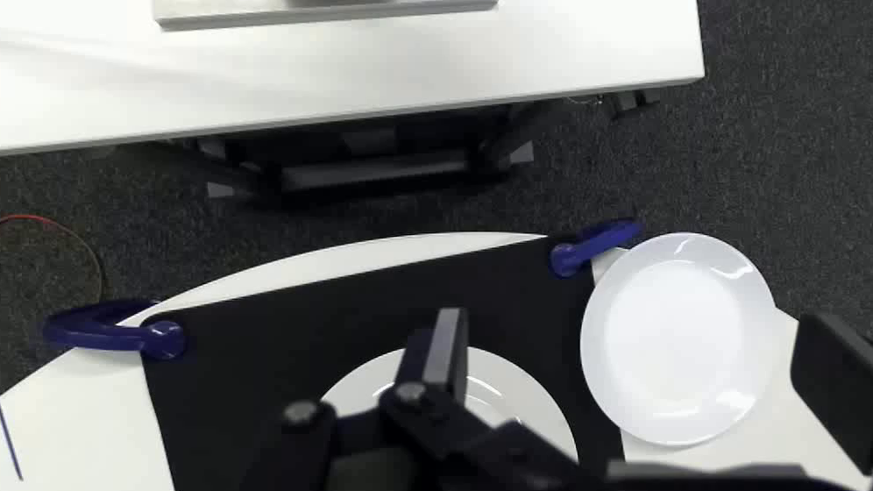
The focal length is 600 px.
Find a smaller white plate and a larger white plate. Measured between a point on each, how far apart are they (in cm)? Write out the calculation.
Smaller white plate: pixel (677, 323), depth ≈ 54.6 cm
Larger white plate: pixel (506, 395), depth ≈ 50.4 cm
Difference across the image ≈ 16.6 cm
Depth difference = 54.6 - 50.4 = 4.2 cm
Total distance = √(difference across the image² + depth difference²) = √(16.6² + 4.2²) = 17.1 cm
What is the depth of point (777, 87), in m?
1.374
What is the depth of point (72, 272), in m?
1.123
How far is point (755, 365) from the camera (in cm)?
55.5
